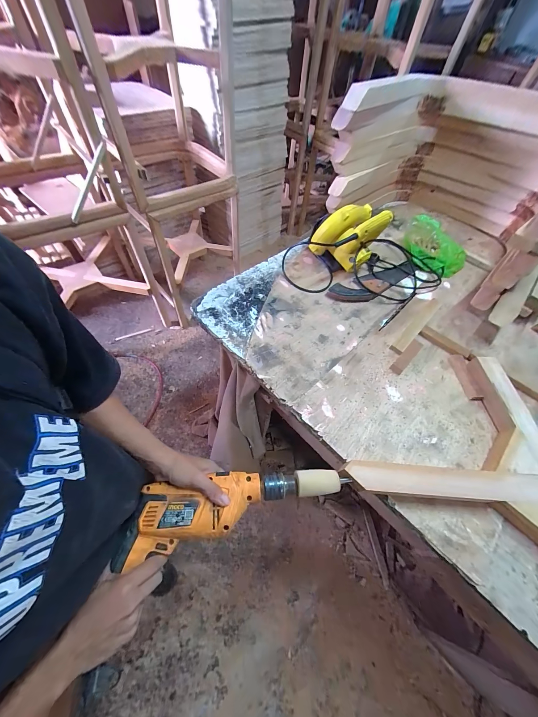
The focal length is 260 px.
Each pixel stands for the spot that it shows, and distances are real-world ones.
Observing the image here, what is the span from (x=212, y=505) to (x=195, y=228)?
1.78 metres

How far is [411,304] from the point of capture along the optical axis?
738mm

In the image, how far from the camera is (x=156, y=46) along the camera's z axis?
3.267 feet

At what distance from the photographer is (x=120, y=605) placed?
30.2 cm

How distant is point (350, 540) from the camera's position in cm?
103.5

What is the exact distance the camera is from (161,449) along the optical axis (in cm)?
39.1

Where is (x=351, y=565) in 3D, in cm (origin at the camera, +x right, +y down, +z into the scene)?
(32.2, 80.6, 99.4)

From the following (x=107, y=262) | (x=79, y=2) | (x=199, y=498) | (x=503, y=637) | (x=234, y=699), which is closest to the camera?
(x=199, y=498)

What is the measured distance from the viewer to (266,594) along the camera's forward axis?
92.9 cm

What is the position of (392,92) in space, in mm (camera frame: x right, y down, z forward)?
(349, -752, 722)

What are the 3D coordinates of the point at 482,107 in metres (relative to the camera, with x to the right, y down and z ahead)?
(0.715, -0.839, 0.854)

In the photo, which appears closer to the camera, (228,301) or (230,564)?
(228,301)

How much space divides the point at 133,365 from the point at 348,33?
2383mm

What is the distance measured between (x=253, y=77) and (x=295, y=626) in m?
2.44

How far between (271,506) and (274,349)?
0.81m

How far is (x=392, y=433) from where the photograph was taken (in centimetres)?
51.6

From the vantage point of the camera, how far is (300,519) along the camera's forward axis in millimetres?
1067

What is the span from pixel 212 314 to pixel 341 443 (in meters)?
0.43

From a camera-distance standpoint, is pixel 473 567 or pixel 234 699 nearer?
pixel 473 567

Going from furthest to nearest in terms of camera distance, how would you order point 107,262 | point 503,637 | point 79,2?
point 107,262, point 79,2, point 503,637

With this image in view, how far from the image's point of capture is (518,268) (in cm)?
61.7

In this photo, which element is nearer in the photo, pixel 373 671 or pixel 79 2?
pixel 79 2

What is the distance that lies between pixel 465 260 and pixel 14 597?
116.5 cm
